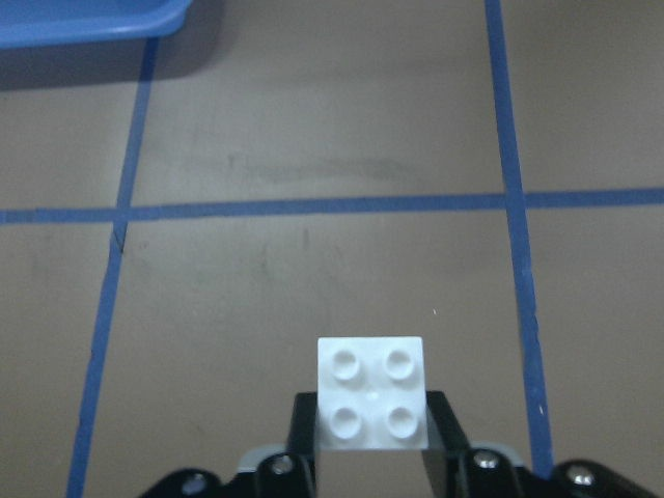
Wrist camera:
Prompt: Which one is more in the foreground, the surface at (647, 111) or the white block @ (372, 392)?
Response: white block @ (372, 392)

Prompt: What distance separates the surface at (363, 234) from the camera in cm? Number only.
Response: 27.7

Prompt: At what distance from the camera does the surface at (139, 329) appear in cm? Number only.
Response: 27.8

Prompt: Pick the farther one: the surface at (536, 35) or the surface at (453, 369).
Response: surface at (536, 35)

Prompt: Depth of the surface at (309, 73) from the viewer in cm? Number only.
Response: 31.9

